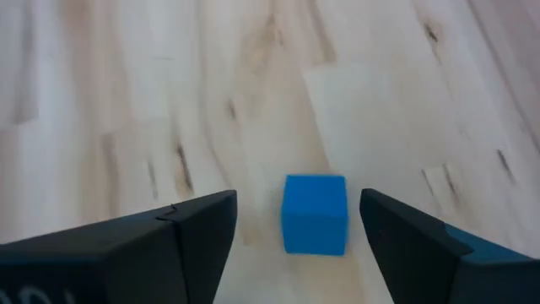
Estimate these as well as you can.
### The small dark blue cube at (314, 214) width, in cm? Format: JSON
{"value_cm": 2.9}

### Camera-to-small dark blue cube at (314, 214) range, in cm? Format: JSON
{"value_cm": 12.1}

